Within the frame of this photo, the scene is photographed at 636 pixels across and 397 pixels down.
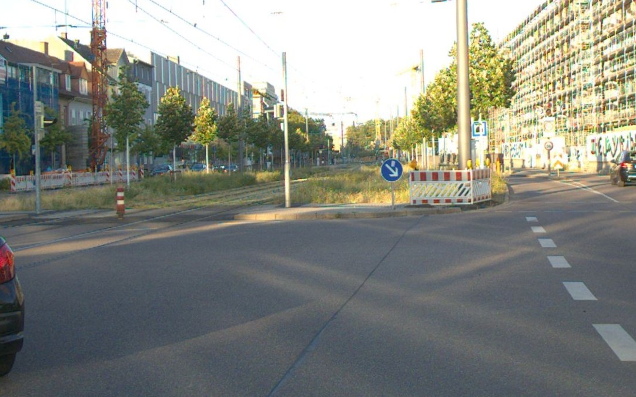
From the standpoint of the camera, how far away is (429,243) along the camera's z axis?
16677 millimetres

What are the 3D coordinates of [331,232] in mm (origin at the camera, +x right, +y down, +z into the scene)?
(284, 662, 19621)

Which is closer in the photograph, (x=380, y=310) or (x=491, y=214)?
(x=380, y=310)

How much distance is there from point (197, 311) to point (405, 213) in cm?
1555

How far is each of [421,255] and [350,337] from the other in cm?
657

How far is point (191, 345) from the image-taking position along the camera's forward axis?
800 cm

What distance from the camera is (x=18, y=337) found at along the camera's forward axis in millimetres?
6351

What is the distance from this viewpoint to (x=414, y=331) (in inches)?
332

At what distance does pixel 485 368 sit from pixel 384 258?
7528 mm

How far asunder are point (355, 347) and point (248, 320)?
169 cm

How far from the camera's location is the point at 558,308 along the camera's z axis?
30.9 ft

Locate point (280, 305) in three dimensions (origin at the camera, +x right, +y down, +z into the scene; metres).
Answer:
(-0.38, 1.07, 10.00)

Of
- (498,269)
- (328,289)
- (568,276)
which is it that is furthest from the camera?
(498,269)

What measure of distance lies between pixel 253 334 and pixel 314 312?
1256mm

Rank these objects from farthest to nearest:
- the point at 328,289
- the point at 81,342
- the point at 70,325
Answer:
the point at 328,289
the point at 70,325
the point at 81,342

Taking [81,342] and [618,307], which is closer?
[81,342]

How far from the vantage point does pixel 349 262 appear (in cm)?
1391

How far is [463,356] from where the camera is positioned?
24.1 feet

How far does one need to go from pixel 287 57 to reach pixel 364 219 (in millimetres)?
7948

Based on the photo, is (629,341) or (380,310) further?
(380,310)

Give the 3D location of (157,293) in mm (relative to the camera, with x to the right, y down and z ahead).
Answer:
(-1851, 1045, 11172)

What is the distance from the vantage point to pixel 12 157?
79428 millimetres

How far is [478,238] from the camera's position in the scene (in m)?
17.6
